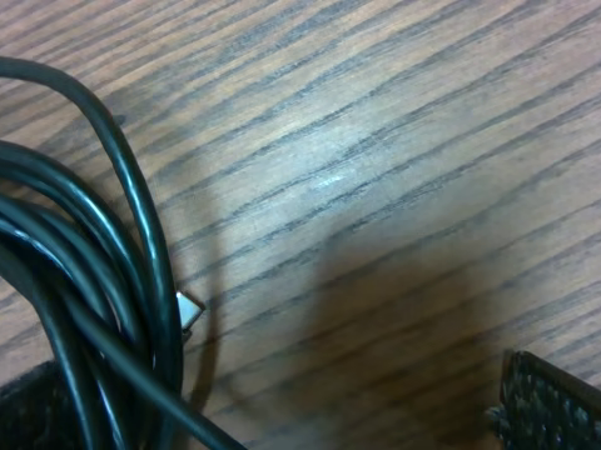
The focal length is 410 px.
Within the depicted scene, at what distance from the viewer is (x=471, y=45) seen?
0.339ft

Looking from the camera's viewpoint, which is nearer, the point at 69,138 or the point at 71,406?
the point at 71,406

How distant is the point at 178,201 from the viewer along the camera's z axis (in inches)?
4.39

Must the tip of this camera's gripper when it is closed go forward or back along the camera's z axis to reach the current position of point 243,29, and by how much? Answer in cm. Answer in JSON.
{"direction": "forward", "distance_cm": 1.7}

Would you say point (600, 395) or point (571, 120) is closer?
point (600, 395)

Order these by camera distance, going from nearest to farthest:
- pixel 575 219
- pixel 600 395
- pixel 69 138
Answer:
pixel 600 395
pixel 575 219
pixel 69 138

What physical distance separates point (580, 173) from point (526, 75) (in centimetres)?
2.8

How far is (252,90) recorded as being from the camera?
111 mm

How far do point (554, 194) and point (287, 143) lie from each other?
0.068 metres

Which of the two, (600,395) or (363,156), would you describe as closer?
(600,395)

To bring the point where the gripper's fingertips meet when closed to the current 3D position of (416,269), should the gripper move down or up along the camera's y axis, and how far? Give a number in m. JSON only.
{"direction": "up", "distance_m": 0.023}

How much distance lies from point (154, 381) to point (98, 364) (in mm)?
17

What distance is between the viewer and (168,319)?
9.5 centimetres

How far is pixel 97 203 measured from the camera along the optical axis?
10.2 centimetres

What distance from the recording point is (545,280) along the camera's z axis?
97mm

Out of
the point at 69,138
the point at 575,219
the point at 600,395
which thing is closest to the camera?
the point at 600,395

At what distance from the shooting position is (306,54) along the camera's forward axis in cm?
10.9

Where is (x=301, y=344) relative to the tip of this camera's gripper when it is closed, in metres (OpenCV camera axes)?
(-0.002, -0.004, 0.010)

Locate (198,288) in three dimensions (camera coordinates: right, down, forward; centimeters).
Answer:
(-2.7, 1.7, 10.9)

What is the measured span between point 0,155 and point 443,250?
0.115m

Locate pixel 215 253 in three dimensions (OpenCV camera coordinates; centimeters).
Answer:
(-2.3, 0.8, 10.9)

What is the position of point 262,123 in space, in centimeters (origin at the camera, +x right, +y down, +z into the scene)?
(-1.0, -2.8, 11.0)

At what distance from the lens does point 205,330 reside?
108mm

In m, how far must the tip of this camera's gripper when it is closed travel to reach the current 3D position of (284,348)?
0.012

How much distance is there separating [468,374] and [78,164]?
11.9cm

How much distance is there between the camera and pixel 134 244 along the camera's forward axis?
0.336 feet

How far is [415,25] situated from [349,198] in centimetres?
4.9
